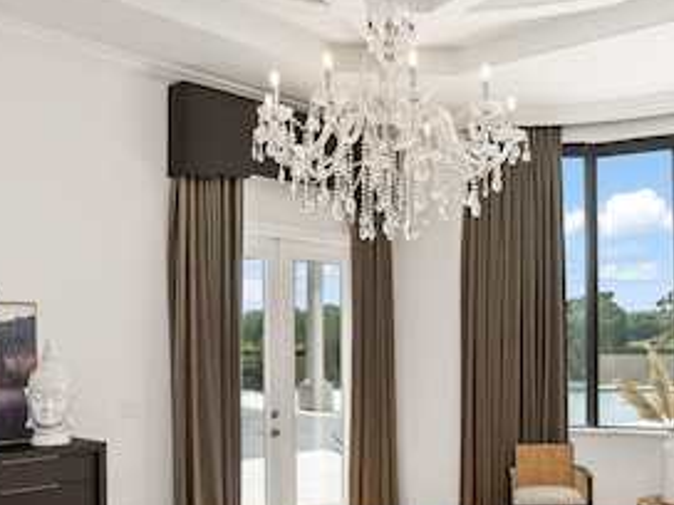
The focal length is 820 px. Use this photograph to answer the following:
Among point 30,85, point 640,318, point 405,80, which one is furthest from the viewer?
point 640,318

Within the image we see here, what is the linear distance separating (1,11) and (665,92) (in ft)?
12.8

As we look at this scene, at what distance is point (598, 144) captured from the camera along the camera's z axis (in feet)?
19.7

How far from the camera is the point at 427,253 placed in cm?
622

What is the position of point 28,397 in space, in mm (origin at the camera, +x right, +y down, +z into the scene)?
(-1514, 737, 4247)

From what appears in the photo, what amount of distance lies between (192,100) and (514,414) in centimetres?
294

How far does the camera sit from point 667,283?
224 inches

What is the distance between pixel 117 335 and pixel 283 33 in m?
1.94

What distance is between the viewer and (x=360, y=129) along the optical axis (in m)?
3.22

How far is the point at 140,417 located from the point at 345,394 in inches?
67.0

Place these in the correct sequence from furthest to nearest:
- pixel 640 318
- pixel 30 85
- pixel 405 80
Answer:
pixel 640 318 → pixel 30 85 → pixel 405 80

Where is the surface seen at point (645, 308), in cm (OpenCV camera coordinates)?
(225, 40, 576)

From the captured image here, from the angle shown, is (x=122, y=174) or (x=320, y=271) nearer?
(x=122, y=174)

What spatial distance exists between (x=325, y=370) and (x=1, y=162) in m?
2.53

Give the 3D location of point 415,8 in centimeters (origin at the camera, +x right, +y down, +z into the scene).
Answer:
(43, -127, 450)

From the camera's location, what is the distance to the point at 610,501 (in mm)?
5589

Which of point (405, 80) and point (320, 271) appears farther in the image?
point (320, 271)

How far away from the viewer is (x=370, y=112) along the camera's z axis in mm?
3176

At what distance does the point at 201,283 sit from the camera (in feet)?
16.5

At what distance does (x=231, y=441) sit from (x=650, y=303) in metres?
3.10

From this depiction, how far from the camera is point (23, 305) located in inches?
175

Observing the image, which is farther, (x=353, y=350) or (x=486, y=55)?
(x=353, y=350)

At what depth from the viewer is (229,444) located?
5085 mm
